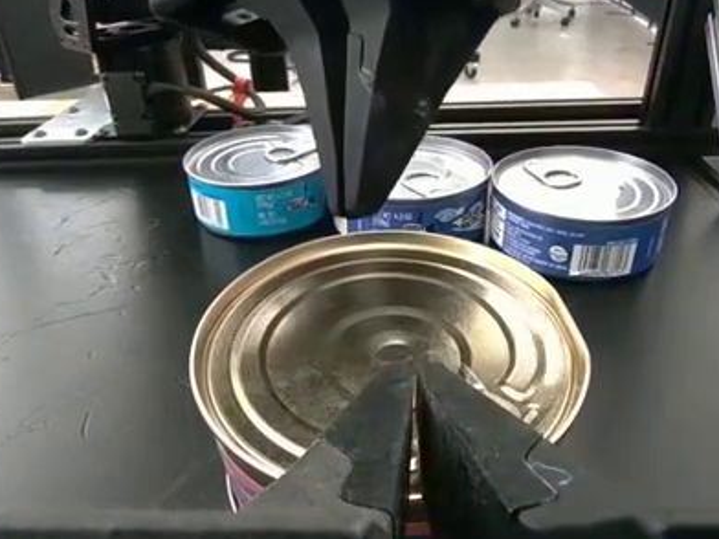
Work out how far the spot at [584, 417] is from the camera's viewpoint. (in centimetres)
20.7cm or so.
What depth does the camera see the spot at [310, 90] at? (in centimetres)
18.5cm from the camera.
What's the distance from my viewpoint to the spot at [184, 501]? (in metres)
That's 0.184m.
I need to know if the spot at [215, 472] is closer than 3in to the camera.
no
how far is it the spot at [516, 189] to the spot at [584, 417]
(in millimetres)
Approximately 120mm.
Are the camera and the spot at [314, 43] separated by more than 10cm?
yes
